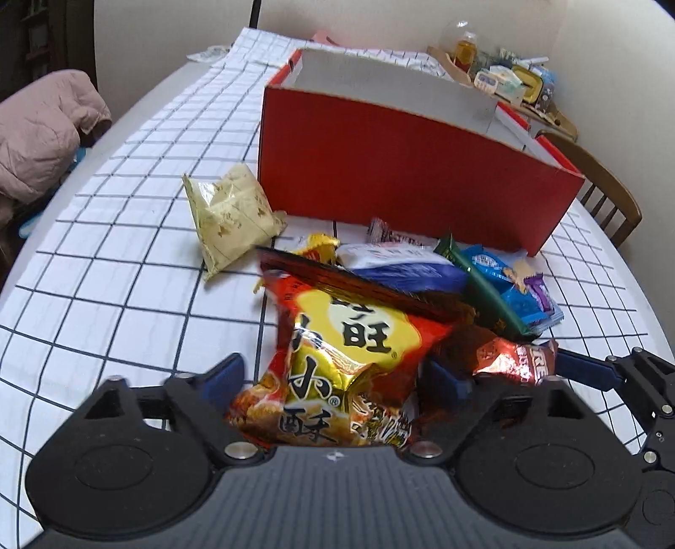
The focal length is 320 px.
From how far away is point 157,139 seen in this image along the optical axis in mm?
317

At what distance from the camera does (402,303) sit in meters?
0.13

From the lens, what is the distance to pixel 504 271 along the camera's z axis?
8.11 inches

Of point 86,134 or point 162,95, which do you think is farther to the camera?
point 86,134

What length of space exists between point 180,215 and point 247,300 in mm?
105

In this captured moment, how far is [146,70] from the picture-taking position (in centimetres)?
81.0

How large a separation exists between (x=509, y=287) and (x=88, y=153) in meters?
0.47

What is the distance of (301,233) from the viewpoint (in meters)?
0.25

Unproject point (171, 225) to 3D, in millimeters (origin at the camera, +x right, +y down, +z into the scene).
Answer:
(-130, -44, 227)

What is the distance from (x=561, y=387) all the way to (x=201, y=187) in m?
0.21

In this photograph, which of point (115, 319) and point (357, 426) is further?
point (115, 319)

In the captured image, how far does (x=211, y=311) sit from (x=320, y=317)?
98 millimetres

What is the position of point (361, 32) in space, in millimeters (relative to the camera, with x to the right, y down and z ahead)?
(99, -884, 865)

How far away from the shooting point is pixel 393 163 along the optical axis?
0.21 metres

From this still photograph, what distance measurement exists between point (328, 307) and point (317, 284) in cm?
1.5

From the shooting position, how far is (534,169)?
202 millimetres

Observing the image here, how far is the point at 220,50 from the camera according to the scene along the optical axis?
0.69m

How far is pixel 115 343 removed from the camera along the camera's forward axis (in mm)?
157

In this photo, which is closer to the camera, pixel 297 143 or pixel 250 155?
pixel 297 143

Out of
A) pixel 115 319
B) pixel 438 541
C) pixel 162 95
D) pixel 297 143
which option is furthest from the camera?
pixel 162 95

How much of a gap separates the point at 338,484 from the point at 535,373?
123 millimetres

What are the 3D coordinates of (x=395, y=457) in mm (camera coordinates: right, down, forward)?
(13, 37, 58)

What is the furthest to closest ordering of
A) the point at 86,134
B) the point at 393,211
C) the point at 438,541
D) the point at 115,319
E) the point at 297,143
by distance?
the point at 86,134 > the point at 393,211 > the point at 297,143 > the point at 115,319 > the point at 438,541
